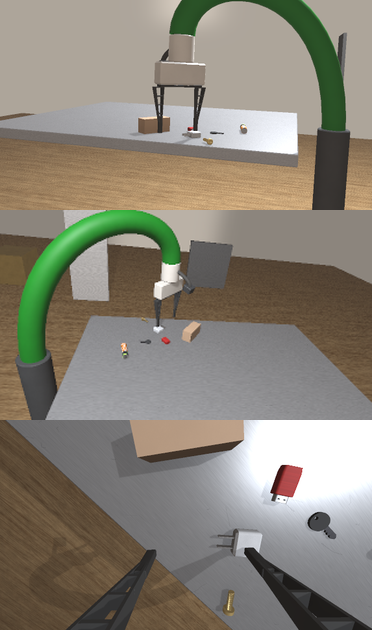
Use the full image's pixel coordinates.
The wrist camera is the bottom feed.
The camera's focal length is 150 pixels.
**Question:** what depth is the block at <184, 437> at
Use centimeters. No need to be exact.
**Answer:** 12cm

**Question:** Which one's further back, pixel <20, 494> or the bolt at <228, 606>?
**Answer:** Pixel <20, 494>

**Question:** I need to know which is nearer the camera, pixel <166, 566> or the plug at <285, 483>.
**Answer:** The plug at <285, 483>

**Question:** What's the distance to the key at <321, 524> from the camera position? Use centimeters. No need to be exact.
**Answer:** 17cm

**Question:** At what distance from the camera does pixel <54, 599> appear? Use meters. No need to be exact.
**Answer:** 1.19m

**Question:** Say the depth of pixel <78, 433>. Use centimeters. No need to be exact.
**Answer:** 16cm

